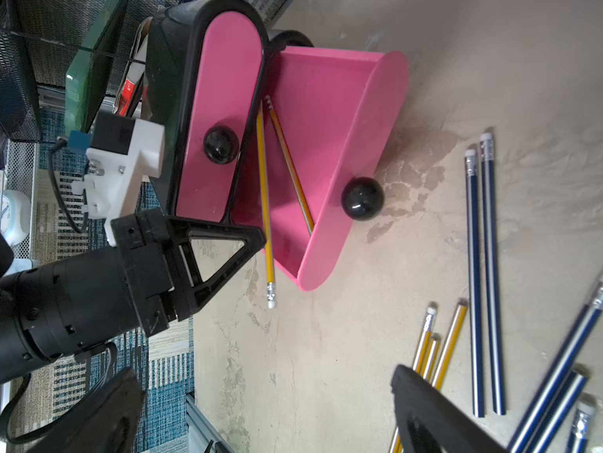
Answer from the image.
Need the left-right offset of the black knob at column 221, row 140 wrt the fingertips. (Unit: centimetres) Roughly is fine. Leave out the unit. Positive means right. -4
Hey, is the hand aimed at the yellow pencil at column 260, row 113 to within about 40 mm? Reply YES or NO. NO
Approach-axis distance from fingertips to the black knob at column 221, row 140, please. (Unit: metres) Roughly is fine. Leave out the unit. 0.17
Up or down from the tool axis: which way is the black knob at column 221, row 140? up
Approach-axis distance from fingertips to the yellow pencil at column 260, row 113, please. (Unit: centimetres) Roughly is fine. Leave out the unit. 23
